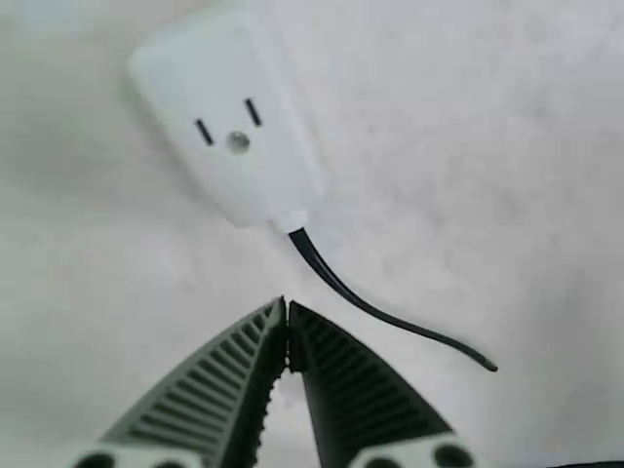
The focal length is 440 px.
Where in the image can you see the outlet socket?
[230, 121]

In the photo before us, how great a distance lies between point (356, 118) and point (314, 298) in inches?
2.77

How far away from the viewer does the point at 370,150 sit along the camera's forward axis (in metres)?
0.113

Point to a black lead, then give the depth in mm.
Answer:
(375, 311), 161 mm

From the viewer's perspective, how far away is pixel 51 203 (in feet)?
0.395

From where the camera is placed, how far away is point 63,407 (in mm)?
197

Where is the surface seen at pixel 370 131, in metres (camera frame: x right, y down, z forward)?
(0.017, -0.024, 0.109)

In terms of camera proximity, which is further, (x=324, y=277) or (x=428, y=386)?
(x=428, y=386)

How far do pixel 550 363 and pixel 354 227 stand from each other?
135 millimetres

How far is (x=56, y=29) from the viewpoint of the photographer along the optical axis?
89 mm

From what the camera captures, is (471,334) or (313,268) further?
(471,334)

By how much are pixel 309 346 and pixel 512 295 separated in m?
0.093

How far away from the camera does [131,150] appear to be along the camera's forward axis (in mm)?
110

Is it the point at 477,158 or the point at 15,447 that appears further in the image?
the point at 15,447

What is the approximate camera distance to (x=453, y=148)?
11.4 cm

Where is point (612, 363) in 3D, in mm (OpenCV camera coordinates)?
(146, 63, 209)

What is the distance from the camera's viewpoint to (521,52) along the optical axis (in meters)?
0.096

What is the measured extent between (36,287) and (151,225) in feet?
0.159

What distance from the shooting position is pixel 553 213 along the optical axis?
0.134m
